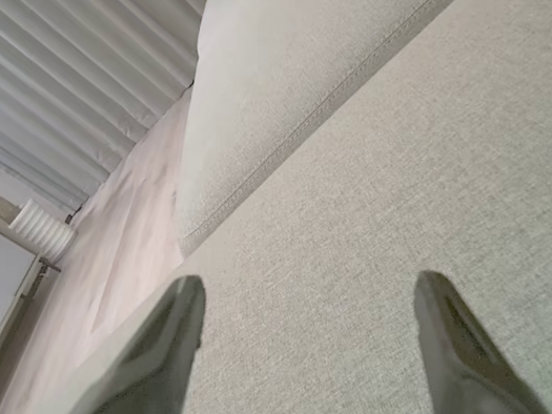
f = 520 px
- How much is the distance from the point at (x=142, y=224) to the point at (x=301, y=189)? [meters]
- 2.082 m
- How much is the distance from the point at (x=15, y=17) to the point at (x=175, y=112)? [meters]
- 1.204 m
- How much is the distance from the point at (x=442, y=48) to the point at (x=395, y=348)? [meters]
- 0.225 m
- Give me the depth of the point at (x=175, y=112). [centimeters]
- 354.4 cm
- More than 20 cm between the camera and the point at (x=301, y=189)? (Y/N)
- Y
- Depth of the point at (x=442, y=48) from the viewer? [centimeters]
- 34.6 cm
